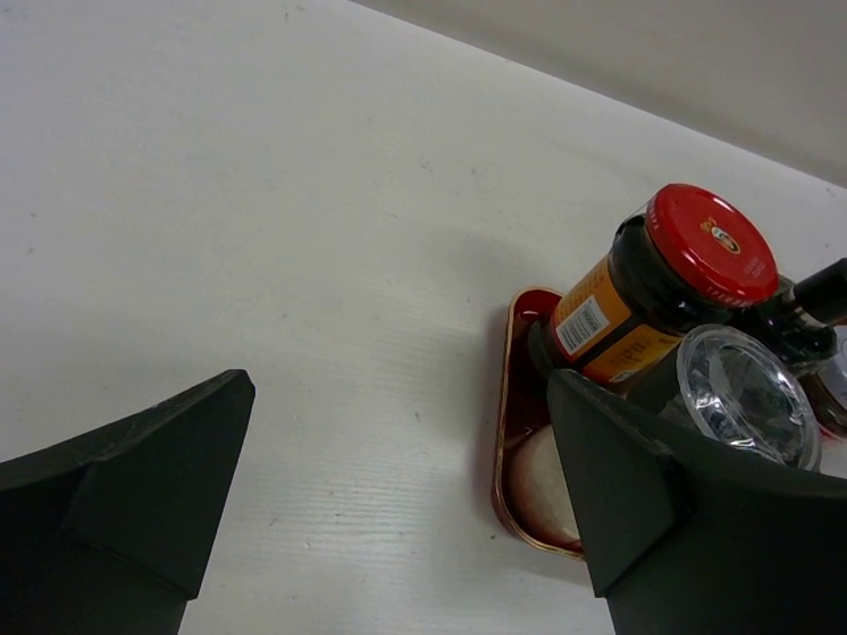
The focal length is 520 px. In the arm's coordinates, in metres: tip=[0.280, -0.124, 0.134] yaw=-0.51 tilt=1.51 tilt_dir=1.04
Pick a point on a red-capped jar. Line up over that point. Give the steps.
Red-capped jar: at (690, 261)
Where the gripper would land: (311, 501)
Offset right in the picture ≈ 0.120 m
Offset up in the picture ≈ 0.070 m
Picture right, in the arm's axes = (cos(yaw), sin(yaw)) = (cos(-0.51), sin(-0.51)) = (0.873, -0.488)
Picture up, in the arm's axes = (-sin(yaw), cos(yaw)) = (0.488, 0.873)
Move = offset right × picture right + offset up × picture up = 0.120 × (0.873, -0.488) + 0.070 × (0.488, 0.873) = (0.139, 0.003) m
Goal = tip + move = (0.280, -0.124) + (0.139, 0.003) = (0.419, -0.121) m
Length of the move = √(0.139² + 0.003²) = 0.139 m
Already lined up (within 0.02 m)? 0.139 ≥ 0.02, so no
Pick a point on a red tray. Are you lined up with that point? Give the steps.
Red tray: at (524, 413)
Where the gripper would land: (311, 501)
Offset right in the picture ≈ 0.116 m
Offset up in the picture ≈ 0.060 m
Picture right, in the arm's axes = (cos(yaw), sin(yaw)) = (cos(-0.51), sin(-0.51)) = (0.873, -0.488)
Picture up, in the arm's axes = (-sin(yaw), cos(yaw)) = (0.488, 0.873)
Move = offset right × picture right + offset up × picture up = 0.116 × (0.873, -0.488) + 0.060 × (0.488, 0.873) = (0.131, -0.004) m
Goal = tip + move = (0.280, -0.124) + (0.131, -0.004) = (0.411, -0.128) m
Length of the move = √(0.131² + (-0.004)²) = 0.131 m
Lined up (within 0.02 m)? 0.131 ≥ 0.02, so no
